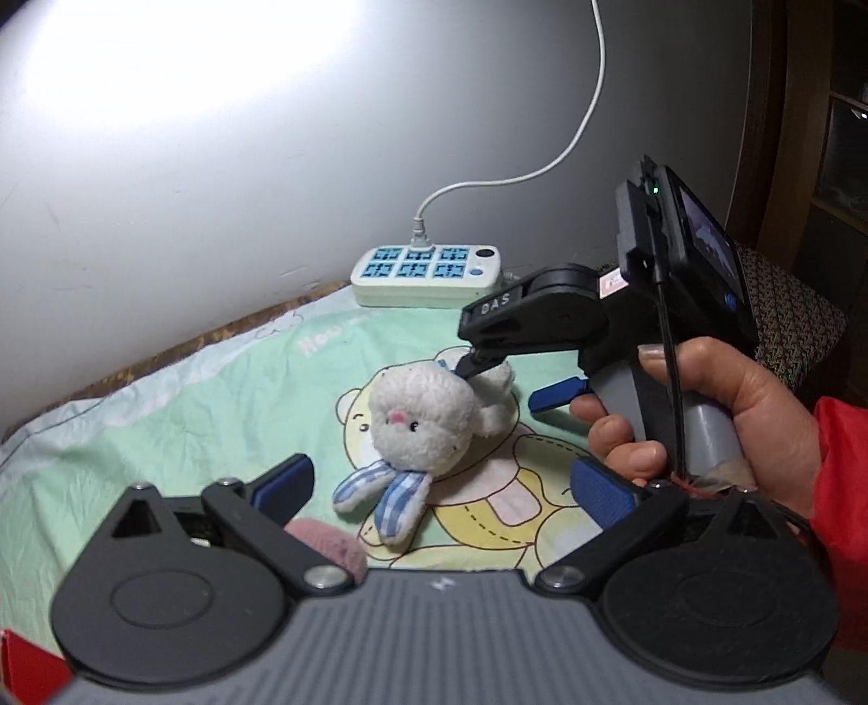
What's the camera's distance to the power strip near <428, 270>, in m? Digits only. 0.445
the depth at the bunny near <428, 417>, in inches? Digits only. 9.8
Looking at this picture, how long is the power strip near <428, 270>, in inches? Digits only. 6.8
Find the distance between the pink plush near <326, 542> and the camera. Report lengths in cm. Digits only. 18.8
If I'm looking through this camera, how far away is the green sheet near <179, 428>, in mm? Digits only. 322
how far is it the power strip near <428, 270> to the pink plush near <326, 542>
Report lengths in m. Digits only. 0.326
